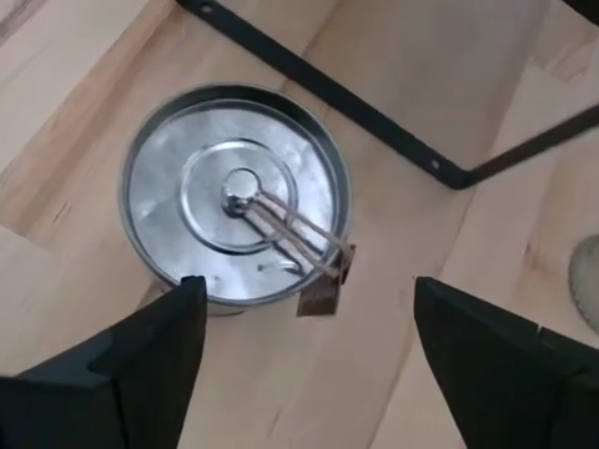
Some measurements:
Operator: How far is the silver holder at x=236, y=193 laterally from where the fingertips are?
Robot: 0.9in to the left.
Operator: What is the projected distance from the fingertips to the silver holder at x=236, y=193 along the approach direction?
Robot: 1.0in ahead.
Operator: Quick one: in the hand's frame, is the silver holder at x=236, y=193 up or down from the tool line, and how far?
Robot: The gripper should go 0.9in up.
